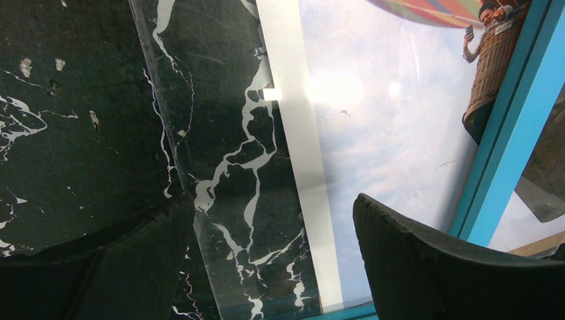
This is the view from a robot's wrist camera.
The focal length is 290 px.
Give me the range from the camera to the point at (x=388, y=13). No need to be exact.
~0.13 m.
Looking at this photo, is the point at (x=544, y=215) or the point at (x=462, y=188) farther from where the picture was taken?
The point at (x=544, y=215).
Looking at this photo, what's the depth of the point at (x=124, y=83)? No need to be exact.
~0.12 m.
depth from camera for the point at (x=220, y=61)
No need to be exact.
~0.12 m.
what is distance between the point at (x=281, y=59) and the point at (x=544, y=215)
No need to be exact.
~0.25 m.
